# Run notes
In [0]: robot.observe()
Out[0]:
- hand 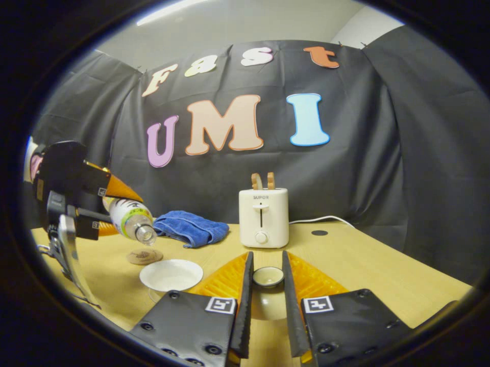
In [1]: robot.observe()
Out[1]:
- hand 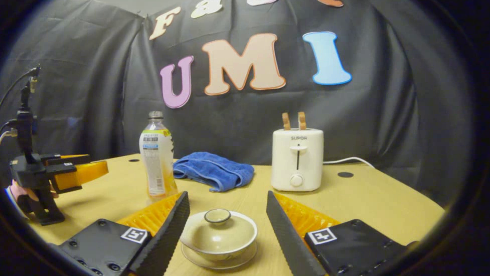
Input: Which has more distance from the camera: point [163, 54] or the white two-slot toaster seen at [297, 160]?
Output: Point [163, 54]
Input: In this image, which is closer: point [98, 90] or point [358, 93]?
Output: Point [358, 93]
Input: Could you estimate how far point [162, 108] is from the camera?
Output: 85.2 centimeters
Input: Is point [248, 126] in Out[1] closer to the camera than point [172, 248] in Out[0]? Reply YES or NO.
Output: NO
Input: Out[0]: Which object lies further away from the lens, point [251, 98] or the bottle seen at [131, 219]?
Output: Point [251, 98]
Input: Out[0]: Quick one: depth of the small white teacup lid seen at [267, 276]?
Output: 10.9 centimeters
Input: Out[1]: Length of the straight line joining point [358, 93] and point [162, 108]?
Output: 102.6 centimeters
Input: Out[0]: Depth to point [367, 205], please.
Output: 57.0 centimeters
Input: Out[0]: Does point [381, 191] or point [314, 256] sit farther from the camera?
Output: Point [381, 191]
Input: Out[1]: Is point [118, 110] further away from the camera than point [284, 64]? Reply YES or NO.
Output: YES
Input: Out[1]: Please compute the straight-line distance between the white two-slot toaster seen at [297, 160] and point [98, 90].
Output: 113.5 centimeters
